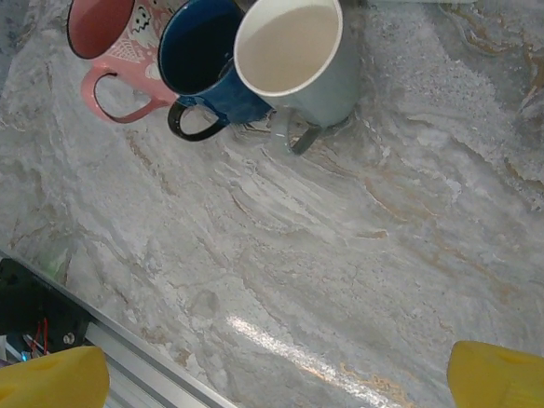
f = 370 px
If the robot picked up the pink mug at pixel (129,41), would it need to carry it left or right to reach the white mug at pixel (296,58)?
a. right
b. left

a

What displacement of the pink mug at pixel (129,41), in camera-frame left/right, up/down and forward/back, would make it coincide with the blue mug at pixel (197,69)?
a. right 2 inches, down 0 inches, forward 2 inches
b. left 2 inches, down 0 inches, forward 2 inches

a

